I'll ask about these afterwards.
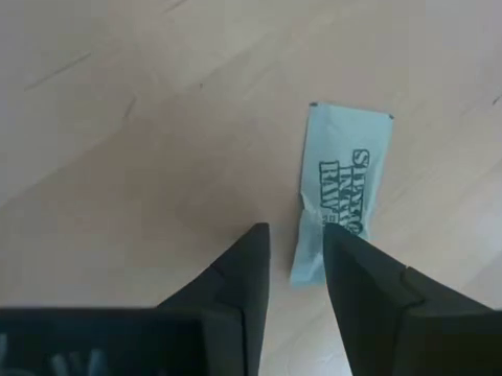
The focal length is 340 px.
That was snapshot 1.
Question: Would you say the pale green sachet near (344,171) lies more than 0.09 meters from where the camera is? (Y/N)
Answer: Y.

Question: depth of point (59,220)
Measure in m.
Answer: 0.083 meters.

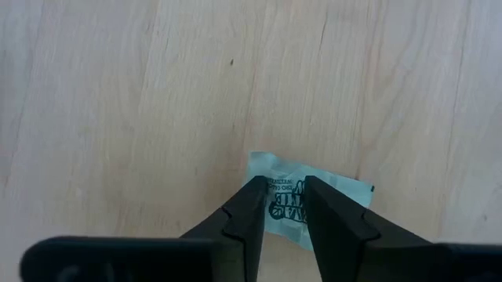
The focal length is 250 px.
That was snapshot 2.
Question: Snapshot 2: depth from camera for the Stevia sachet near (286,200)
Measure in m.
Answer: 0.100 meters.

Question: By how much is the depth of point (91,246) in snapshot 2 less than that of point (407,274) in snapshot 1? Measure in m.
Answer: 0.037 meters.

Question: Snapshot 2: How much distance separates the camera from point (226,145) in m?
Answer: 0.098 meters.

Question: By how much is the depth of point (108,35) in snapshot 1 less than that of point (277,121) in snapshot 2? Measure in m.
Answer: 0.021 meters.

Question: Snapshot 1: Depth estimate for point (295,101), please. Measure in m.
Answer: 0.102 meters.

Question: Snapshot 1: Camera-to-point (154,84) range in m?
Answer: 0.085 meters.

